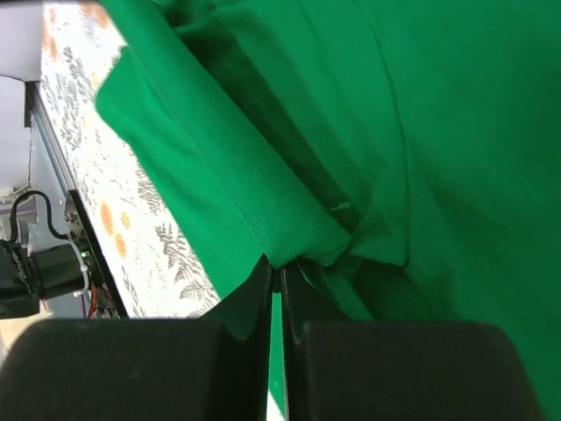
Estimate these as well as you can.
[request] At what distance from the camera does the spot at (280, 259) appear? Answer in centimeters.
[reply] Estimated at 12.6 cm.
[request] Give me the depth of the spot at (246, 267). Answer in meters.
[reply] Around 0.203 m.
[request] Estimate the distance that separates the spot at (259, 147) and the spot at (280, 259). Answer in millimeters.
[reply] ~48 mm
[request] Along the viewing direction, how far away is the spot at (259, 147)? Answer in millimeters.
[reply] It's about 142 mm away.
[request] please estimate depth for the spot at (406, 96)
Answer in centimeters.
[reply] It's 11.9 cm away.
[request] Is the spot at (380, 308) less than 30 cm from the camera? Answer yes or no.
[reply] Yes.
